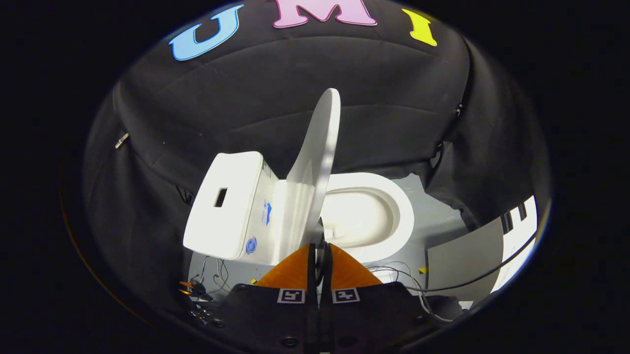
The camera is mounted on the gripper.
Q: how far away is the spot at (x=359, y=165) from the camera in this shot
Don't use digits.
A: ninety-seven centimetres
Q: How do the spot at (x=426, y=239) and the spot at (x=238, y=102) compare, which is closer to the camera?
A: the spot at (x=238, y=102)
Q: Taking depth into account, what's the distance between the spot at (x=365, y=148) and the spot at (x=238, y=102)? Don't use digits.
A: sixty-seven centimetres
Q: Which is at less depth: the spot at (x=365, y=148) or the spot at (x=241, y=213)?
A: the spot at (x=241, y=213)
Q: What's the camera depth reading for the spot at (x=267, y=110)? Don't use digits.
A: fifty-five centimetres
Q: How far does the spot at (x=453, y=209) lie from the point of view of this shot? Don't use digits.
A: eighty-six centimetres
